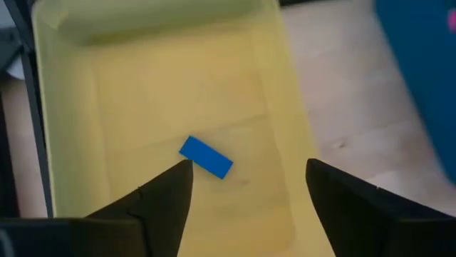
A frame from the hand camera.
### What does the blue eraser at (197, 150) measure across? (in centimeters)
2.0

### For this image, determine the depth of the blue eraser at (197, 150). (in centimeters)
22.2

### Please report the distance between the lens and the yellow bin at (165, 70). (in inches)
9.3

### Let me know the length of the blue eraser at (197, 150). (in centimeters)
5.0

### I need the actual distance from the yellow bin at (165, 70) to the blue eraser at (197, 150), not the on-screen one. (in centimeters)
8.9

